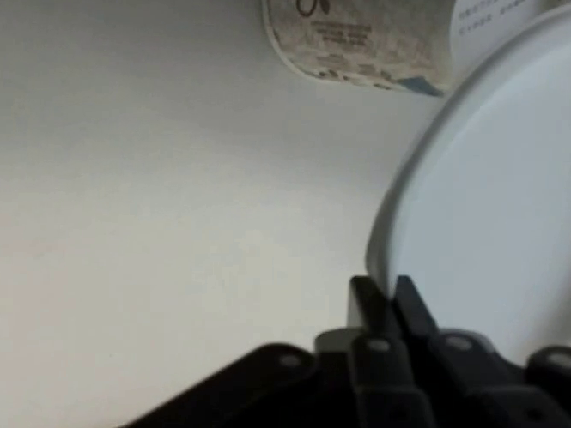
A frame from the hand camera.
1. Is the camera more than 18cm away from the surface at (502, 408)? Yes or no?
no
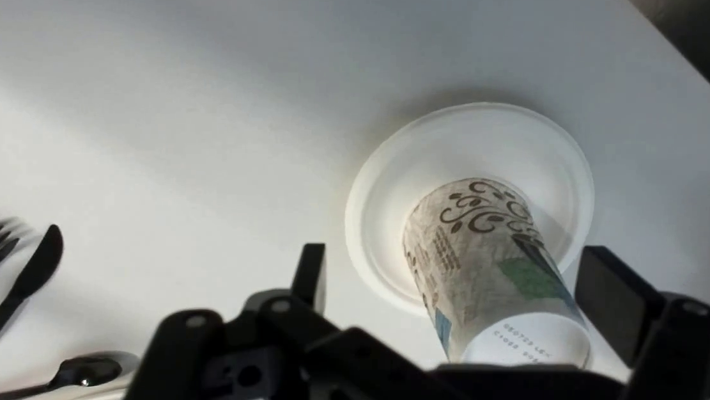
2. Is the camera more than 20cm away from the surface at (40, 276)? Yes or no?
yes
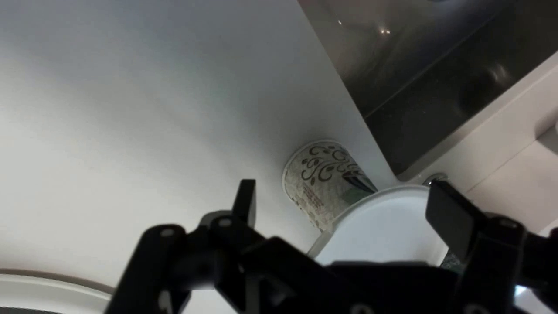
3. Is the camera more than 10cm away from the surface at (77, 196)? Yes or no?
yes
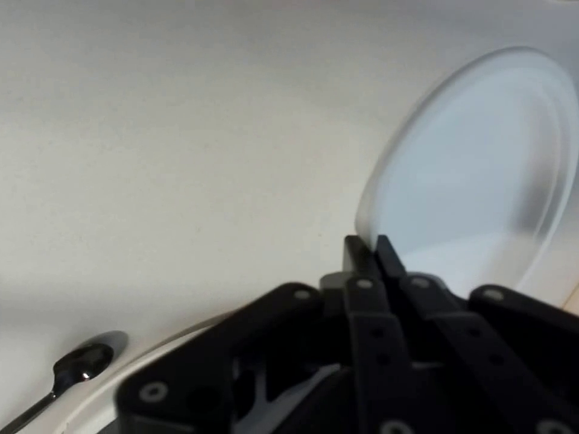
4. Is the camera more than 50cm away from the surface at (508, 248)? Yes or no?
no
